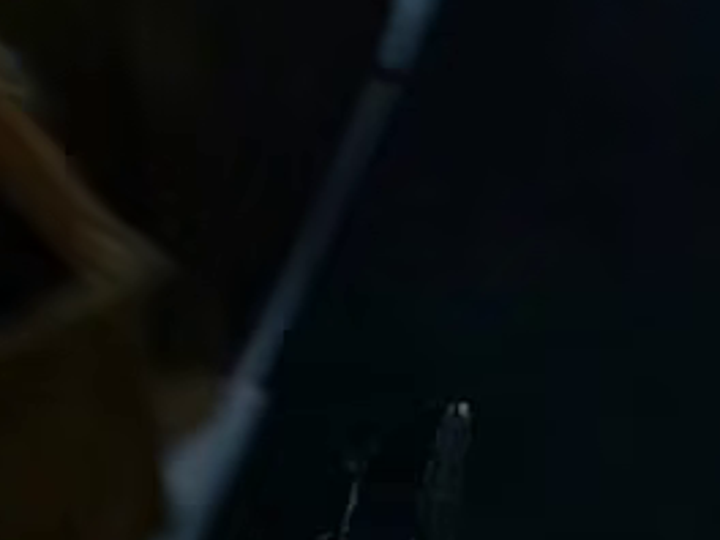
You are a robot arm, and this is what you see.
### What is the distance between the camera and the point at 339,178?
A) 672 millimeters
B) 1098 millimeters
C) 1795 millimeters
B)

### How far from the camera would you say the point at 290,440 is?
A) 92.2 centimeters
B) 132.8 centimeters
A)

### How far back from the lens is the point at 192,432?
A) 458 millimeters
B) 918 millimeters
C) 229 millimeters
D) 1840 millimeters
B)

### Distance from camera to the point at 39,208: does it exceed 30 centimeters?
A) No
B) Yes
B)

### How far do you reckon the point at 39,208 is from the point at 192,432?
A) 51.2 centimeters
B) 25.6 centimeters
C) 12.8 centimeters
A)

